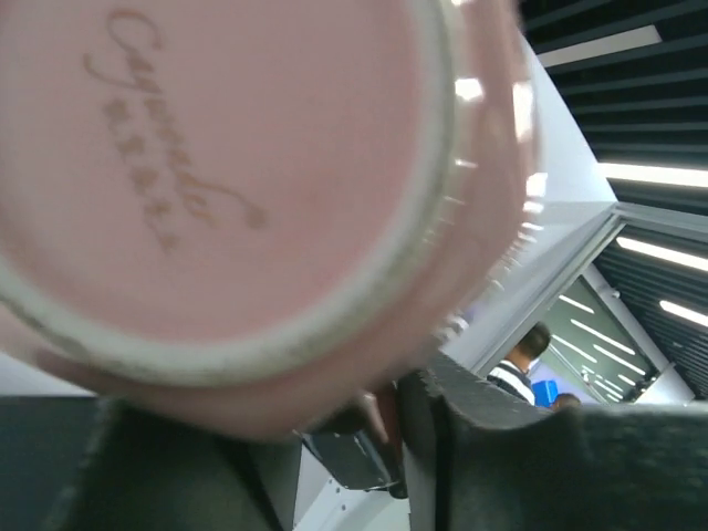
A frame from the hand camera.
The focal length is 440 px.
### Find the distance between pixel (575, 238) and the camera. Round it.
83 centimetres from the camera.

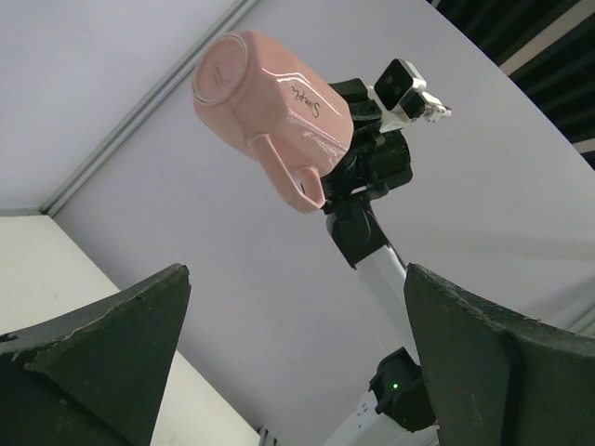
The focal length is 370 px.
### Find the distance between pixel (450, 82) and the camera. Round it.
76 centimetres from the camera.

